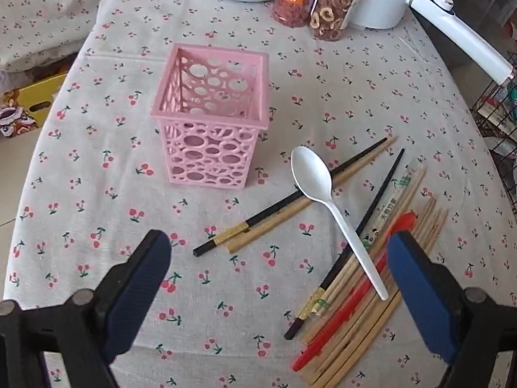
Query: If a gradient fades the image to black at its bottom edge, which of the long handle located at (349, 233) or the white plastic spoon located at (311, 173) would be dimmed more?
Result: the long handle
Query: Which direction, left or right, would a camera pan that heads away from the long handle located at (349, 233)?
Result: left
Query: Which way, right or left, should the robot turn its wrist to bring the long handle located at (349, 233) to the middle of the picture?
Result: right
